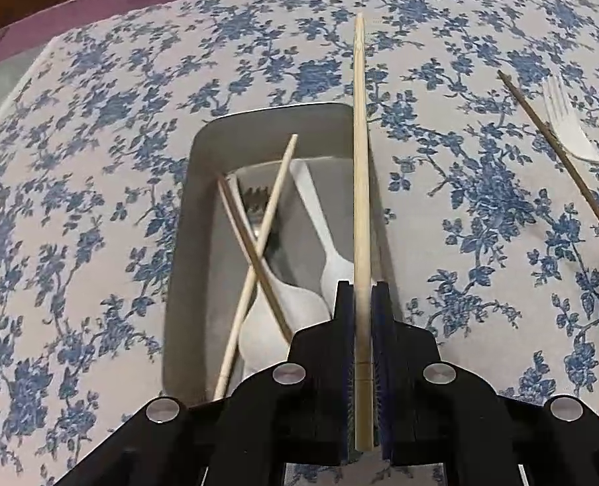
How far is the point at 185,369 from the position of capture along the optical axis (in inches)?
8.39

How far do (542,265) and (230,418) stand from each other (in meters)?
0.244

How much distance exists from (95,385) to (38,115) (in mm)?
379

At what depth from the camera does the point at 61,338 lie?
0.267 meters

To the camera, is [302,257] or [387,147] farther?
[387,147]

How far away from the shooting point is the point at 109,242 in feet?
1.012

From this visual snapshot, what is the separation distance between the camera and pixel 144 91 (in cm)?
41.7

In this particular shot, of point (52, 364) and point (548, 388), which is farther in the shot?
point (52, 364)

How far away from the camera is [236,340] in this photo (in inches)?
9.34

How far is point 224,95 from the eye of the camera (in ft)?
1.267

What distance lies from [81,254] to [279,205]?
173mm

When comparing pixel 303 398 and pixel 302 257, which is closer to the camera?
pixel 303 398

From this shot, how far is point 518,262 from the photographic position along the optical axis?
246mm

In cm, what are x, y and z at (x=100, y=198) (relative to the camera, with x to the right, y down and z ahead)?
(-18.1, -3.4, 33.5)

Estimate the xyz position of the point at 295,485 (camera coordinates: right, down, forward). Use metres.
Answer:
(-0.007, 0.135, 0.199)

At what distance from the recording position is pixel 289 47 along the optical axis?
16.58 inches

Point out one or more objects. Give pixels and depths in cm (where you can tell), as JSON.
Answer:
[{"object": "tray", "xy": [179, 273], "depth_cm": 23.0}, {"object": "pale chopstick", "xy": [361, 167]}]

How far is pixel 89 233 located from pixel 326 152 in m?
0.213
